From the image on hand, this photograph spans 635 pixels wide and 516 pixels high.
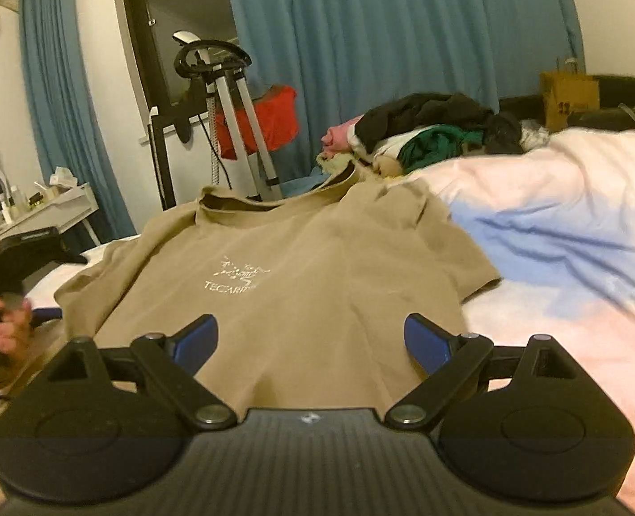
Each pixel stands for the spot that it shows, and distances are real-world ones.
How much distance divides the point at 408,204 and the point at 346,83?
1180mm

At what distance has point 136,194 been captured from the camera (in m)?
1.737

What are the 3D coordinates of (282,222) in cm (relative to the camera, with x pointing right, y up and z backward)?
(-4.3, 4.5, -41.0)

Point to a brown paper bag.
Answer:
(568, 96)

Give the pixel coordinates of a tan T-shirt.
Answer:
(289, 284)

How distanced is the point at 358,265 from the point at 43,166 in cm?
227.5

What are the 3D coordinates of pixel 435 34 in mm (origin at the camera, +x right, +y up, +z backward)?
(527, 980, -1159)

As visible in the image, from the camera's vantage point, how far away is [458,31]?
3.692 ft

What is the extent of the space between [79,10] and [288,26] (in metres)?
1.420

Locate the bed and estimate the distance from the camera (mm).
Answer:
(574, 239), 250 mm

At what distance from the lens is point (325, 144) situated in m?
1.241

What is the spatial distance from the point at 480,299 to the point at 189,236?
353 millimetres

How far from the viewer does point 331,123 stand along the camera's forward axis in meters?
1.364

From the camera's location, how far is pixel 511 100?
122.8 cm

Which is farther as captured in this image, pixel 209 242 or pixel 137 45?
pixel 137 45

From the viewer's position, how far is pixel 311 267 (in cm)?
29.2

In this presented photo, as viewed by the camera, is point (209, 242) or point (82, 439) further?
point (209, 242)

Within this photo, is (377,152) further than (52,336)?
Yes

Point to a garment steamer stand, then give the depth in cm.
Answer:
[235,126], 91.7 cm

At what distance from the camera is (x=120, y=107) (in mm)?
1507

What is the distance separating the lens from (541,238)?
0.265 metres
